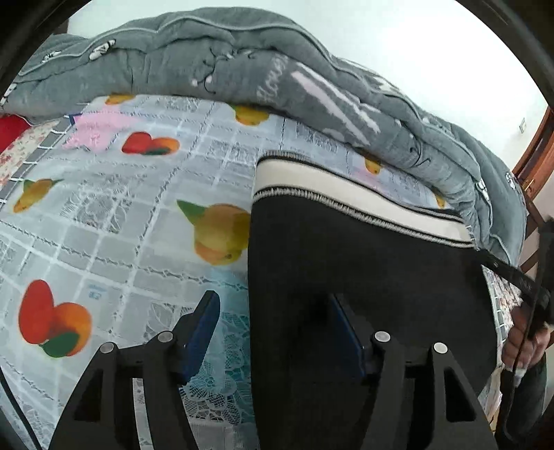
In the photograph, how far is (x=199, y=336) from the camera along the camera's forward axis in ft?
0.27

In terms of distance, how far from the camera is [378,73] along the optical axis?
35.3cm

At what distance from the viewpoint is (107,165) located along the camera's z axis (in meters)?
0.18

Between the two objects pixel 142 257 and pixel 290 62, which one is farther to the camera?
pixel 290 62

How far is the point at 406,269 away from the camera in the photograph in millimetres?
129

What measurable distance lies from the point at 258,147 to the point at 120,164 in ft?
0.62

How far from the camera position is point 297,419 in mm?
75

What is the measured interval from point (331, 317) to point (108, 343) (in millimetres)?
108

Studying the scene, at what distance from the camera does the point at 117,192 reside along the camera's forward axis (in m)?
0.16

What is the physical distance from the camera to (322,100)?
27.7cm

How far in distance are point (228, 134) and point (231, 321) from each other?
255 mm

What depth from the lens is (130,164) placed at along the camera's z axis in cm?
19.4

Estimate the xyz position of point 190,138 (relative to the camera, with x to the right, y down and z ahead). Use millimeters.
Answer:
(-115, -142, 256)

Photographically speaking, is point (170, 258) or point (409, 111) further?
point (409, 111)

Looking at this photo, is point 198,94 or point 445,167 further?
point 445,167

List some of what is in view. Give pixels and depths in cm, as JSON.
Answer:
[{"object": "white striped waistband", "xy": [346, 194], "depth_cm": 15.9}, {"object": "fruit-print bedsheet", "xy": [139, 215], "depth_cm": 15.8}, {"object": "bunched grey quilt", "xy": [242, 66], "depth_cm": 25.6}]

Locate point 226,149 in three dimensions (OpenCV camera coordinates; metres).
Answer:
(-0.064, -0.124, 0.266)

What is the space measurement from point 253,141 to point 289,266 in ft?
0.77
